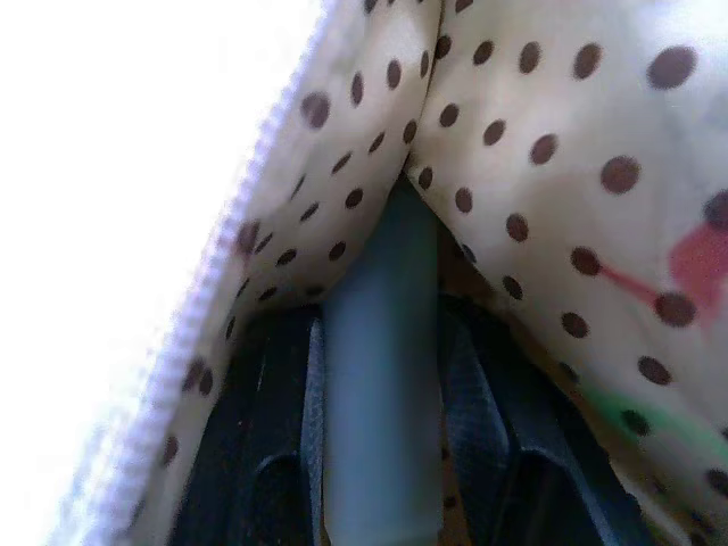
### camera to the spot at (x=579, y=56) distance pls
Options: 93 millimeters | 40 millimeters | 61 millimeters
61 millimeters

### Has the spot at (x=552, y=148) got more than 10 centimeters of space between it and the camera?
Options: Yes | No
No

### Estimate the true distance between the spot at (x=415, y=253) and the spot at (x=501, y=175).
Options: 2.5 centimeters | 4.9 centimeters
2.5 centimeters

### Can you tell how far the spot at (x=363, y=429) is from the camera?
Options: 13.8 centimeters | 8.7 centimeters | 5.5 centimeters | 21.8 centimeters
8.7 centimeters

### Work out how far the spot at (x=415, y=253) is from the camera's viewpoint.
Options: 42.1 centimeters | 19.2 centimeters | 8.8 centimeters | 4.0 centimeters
8.8 centimeters

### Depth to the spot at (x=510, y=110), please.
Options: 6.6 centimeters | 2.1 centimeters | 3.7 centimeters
6.6 centimeters

